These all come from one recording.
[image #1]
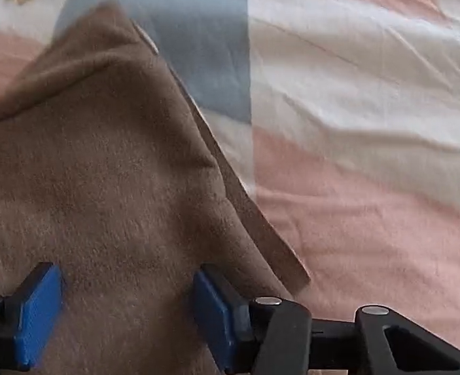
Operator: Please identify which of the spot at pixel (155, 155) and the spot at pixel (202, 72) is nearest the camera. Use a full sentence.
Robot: From the camera's viewpoint, the closer of the spot at pixel (155, 155) and the spot at pixel (202, 72) is the spot at pixel (155, 155).
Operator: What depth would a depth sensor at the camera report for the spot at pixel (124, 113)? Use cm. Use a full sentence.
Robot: In camera coordinates, the spot at pixel (124, 113) has a depth of 19.1 cm.
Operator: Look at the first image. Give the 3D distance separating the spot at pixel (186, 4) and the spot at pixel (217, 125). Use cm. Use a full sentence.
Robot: Taking depth into account, the spot at pixel (186, 4) and the spot at pixel (217, 125) are 9.5 cm apart.
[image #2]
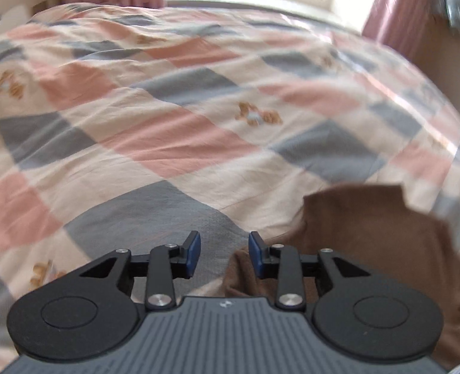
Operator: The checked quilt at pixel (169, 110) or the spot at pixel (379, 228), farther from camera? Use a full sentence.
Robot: In terms of distance to the camera, between the checked quilt at pixel (169, 110) and the spot at pixel (379, 228) the larger belongs to the checked quilt at pixel (169, 110).
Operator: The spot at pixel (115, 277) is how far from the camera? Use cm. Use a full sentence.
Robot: In this image, the depth of the spot at pixel (115, 277) is roughly 7.0 cm.
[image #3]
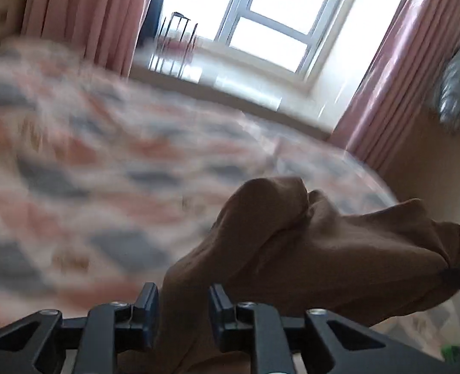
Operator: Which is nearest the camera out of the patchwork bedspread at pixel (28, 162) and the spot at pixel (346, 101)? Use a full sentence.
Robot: In the comparison between the patchwork bedspread at pixel (28, 162) and the spot at pixel (346, 101), the closer to the camera is the patchwork bedspread at pixel (28, 162).
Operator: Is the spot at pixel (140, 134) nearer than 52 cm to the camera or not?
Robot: No.
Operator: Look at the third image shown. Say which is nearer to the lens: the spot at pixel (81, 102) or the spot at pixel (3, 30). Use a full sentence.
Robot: From the camera's viewpoint, the closer of the spot at pixel (81, 102) and the spot at pixel (3, 30) is the spot at pixel (81, 102).
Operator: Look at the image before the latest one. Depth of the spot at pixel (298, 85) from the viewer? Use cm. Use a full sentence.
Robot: Relative to the camera, the spot at pixel (298, 85) sits at a depth of 37.9 cm.
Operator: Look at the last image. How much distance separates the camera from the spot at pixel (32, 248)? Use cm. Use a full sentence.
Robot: The z-distance from the camera to the spot at pixel (32, 248) is 53.5 cm.
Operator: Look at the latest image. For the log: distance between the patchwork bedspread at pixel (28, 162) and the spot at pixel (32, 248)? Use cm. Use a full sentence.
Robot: Between the patchwork bedspread at pixel (28, 162) and the spot at pixel (32, 248), the distance is 23.7 cm.
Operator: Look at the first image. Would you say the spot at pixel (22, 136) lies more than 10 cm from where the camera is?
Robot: Yes.
